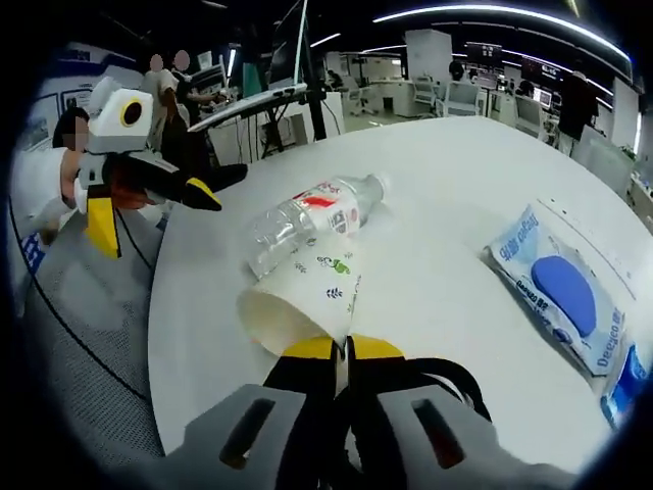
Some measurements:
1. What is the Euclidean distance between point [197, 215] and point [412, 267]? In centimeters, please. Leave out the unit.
33.9
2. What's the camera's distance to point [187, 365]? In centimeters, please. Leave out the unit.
13.1
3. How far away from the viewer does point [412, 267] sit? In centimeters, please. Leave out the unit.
18.8
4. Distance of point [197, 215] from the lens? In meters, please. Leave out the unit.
0.312
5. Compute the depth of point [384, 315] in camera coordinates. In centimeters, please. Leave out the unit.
15.7
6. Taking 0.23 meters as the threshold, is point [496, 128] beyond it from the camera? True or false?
True
